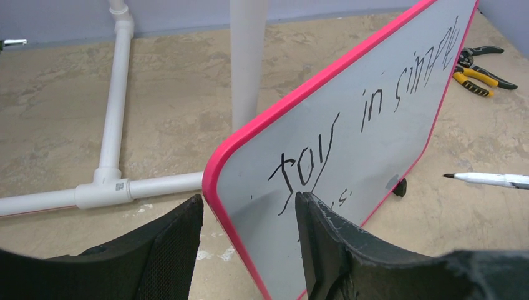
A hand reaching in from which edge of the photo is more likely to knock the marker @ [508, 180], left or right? Right
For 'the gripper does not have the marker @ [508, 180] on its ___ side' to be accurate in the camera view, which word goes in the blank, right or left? Left
